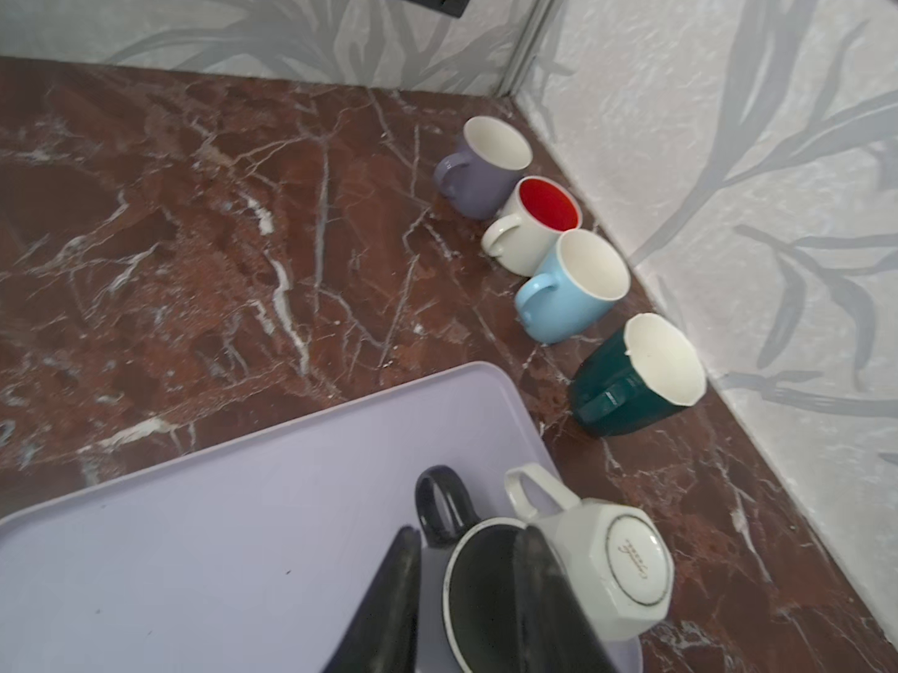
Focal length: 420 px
Hey, quick one: is the dark mug @ (477, 175) or the teal mug @ (637, 381) closer to the gripper's fingertips?
Answer: teal mug
Ignoring horizontal offset, is the teal mug @ (637, 381) down or up from the white mug @ (531, 242) in the frame?
Answer: down
In the photo, do the fingertips sit to the right or to the left of the white mug @ (531, 242)?
Answer: left
